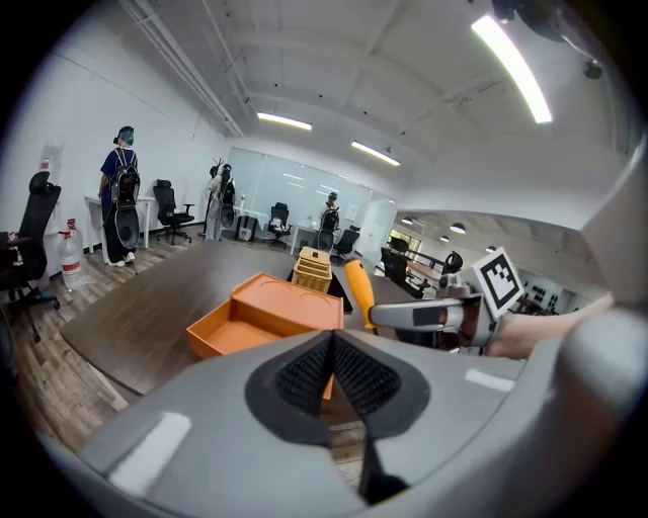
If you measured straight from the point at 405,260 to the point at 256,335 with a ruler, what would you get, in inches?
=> Approximately 64.3 in
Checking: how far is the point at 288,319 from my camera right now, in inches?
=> Approximately 10.9 in
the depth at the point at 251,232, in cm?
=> Approximately 355.2 cm
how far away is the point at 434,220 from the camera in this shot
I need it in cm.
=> Approximately 414.7 cm
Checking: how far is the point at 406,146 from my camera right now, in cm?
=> Approximately 310.0 cm
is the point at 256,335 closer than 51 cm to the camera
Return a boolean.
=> True
